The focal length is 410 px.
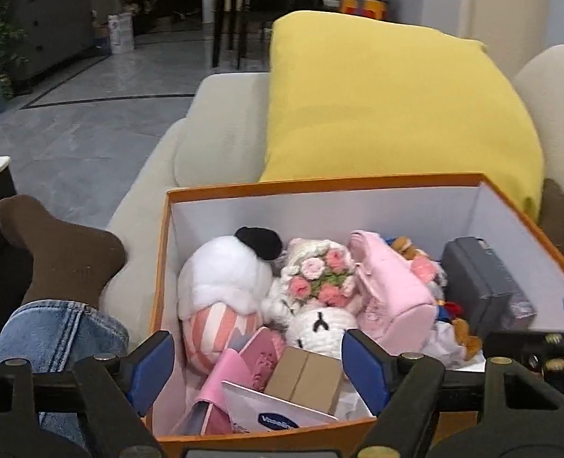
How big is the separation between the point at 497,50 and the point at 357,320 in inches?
80.72

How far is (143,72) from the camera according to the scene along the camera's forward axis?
272.1cm

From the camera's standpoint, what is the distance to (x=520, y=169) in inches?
18.87

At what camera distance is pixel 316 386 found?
236 millimetres

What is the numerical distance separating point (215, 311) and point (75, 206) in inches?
50.42

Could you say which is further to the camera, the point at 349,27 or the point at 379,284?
the point at 349,27

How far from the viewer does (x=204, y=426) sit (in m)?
0.18

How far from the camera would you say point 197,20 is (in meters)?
4.03

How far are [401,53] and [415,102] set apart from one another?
0.350ft

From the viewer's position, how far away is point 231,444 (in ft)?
0.51

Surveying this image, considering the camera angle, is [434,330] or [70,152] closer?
[434,330]

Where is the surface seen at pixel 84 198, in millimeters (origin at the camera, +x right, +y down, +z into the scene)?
(-723, -119, 1379)

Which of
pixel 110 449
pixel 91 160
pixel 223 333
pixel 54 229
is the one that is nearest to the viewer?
pixel 110 449

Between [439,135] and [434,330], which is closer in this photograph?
[434,330]

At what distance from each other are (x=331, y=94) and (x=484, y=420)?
498 millimetres

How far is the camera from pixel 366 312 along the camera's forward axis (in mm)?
292

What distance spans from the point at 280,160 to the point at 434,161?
0.603 ft

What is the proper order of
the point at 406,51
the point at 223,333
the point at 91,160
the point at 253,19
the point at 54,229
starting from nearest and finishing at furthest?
the point at 223,333 → the point at 54,229 → the point at 406,51 → the point at 91,160 → the point at 253,19

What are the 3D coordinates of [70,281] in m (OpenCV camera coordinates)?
(-0.208, 0.050, 0.365)

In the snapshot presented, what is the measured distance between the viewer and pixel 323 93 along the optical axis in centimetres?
51.7

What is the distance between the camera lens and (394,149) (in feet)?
1.54

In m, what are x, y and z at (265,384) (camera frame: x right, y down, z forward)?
(-0.011, 0.103, 0.258)

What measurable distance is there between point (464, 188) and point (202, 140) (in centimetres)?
41.7
